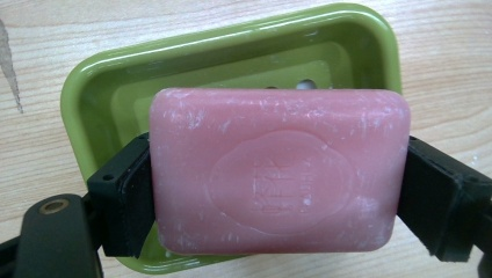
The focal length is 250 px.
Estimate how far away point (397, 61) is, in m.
0.095
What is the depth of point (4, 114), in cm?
12.7
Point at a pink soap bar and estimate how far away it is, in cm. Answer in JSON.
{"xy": [279, 160], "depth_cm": 6.8}
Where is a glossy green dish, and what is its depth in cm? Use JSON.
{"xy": [326, 44], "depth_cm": 11.3}
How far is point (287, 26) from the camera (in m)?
0.091
